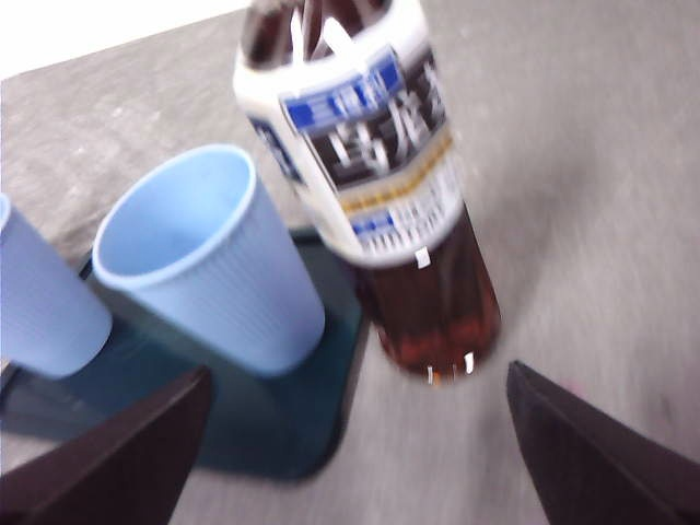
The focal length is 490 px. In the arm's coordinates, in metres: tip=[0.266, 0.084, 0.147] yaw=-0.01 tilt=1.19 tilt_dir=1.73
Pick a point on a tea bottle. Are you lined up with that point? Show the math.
Tea bottle: pixel (373, 209)
Going straight down, the gripper lands: below the picture
Offset right in the picture ≈ 0.008 m
Offset up in the picture ≈ 0.050 m
Picture right, in the arm's axes = (cos(yaw), sin(yaw)) = (cos(-0.01), sin(-0.01)) = (1.000, -0.010)
Picture up, in the arm's axes = (-sin(yaw), cos(yaw)) = (0.010, 1.000)
Move = offset right × picture right + offset up × picture up = 0.008 × (1.000, -0.010) + 0.050 × (0.010, 1.000) = (0.009, 0.050) m
New position = tip + move = (0.266, 0.084) + (0.009, 0.050) = (0.275, 0.134) m
Length of the move = √(0.009² + 0.050²) = 0.051 m
Lined up (within 0.02 m)? 0.051 ≥ 0.02, so no
